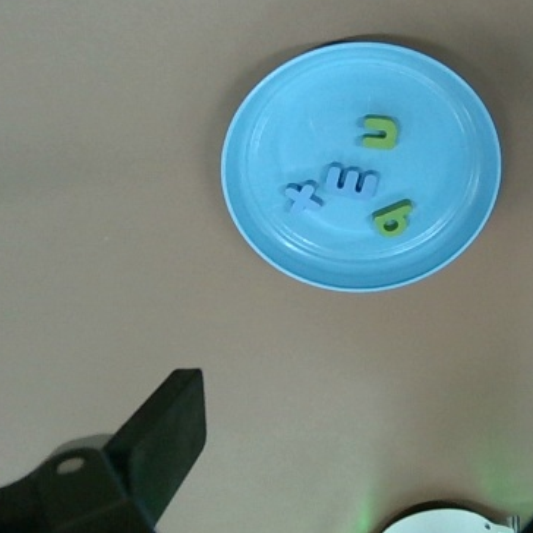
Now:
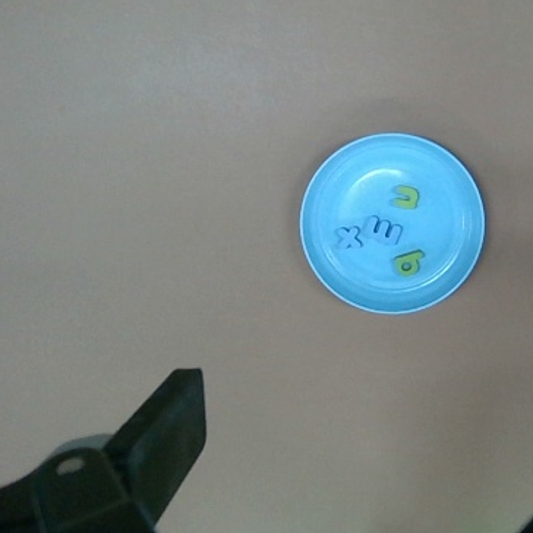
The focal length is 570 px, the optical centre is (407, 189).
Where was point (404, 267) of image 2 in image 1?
[388, 226]
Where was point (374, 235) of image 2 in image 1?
[338, 190]
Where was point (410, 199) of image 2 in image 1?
[387, 135]
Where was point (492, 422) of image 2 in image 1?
[513, 375]
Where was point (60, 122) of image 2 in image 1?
out of view
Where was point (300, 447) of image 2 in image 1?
[284, 430]
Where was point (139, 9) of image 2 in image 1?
out of view
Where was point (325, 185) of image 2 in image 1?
[253, 130]
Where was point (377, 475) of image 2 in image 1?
[379, 442]
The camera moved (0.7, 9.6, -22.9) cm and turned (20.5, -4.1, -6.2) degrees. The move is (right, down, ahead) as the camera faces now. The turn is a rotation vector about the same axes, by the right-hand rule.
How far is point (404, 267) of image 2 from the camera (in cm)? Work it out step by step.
Same point in image 1: (388, 226)
Lens distortion: small
Without the rotation = (388, 226) rotated by (-20.5, 4.1, 6.2) degrees = (413, 445)
Parallax in y = 445 − 267 = 178 px
Pixels from centre = 445 − 189 = 256 px
Depth = (focal length × move down − pixels from centre × move ahead) ÷ parallax = (570 × 9.6 − 256 × (-22.9)) ÷ 178 = (5472 − (-5862.4)) ÷ 178 = 11334.4 ÷ 178 = 63.7 cm
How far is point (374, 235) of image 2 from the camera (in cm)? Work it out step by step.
Same point in image 1: (338, 190)
Lens distortion: small
Without the rotation = (338, 190) rotated by (-20.5, 4.1, 6.2) degrees = (365, 396)
Parallax in y = 396 − 235 = 161 px
Pixels from centre = 396 − 189 = 207 px
Depth = (focal length × move down − pixels from centre × move ahead) ÷ parallax = (570 × 9.6 − 207 × (-22.9)) ÷ 161 = (5472 − (-4740.3)) ÷ 161 = 10212.3 ÷ 161 = 63.4 cm
